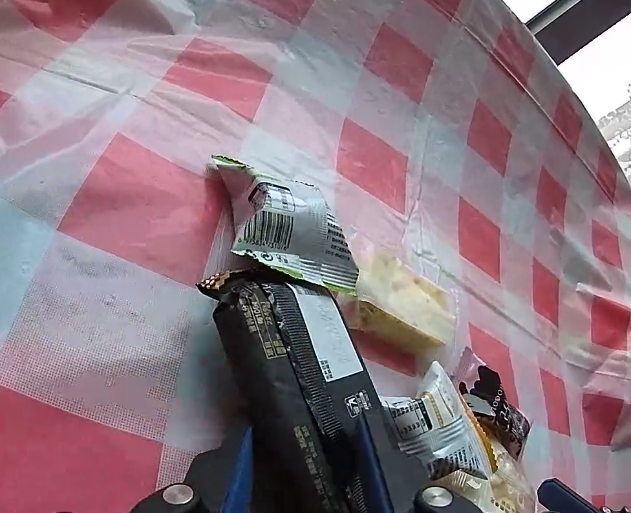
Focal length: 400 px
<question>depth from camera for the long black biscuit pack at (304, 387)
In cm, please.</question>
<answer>11.4 centimetres.</answer>
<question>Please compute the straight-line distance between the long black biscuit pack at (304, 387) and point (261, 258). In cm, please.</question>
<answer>4.6 centimetres.</answer>
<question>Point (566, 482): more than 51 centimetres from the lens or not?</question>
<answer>No.</answer>
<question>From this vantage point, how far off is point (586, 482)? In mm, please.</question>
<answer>265 millimetres.</answer>
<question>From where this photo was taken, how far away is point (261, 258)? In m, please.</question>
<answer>0.135 metres.</answer>
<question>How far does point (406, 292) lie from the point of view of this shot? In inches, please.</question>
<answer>7.3 inches.</answer>
